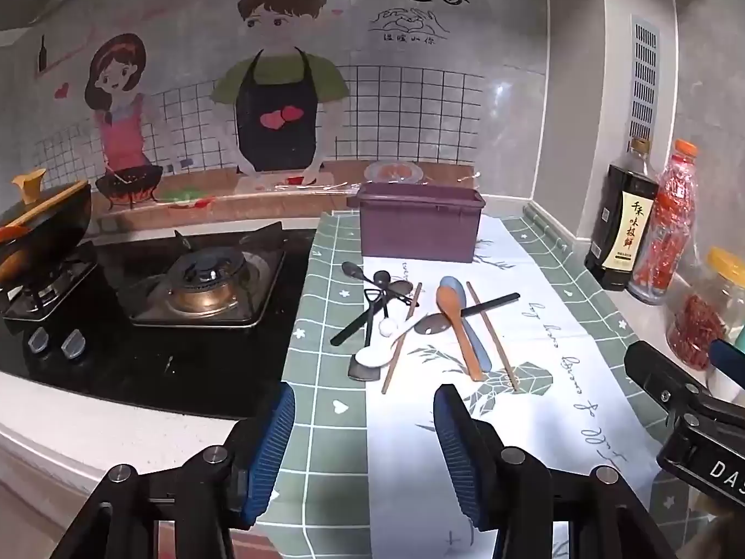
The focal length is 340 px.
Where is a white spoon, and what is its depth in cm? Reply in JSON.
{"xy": [377, 354], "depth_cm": 35.2}
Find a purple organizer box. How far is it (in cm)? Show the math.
Position in the image: (432, 222)
Opposite edges: (360, 217), (478, 225)
Span in the image = sqrt((478 - 360)**2 + (225 - 217)**2) = 118 px
Physical span ~ 18.1 cm
Distance = focal length * physical span / span in the image = 340 * 18.1 / 118 = 52.2 cm
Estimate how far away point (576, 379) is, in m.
0.320
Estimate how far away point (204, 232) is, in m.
0.636
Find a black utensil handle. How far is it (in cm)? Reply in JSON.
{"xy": [511, 297], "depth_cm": 43.8}
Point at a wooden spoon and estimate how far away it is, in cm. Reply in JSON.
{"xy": [447, 299], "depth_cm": 41.7}
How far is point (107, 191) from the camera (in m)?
0.628
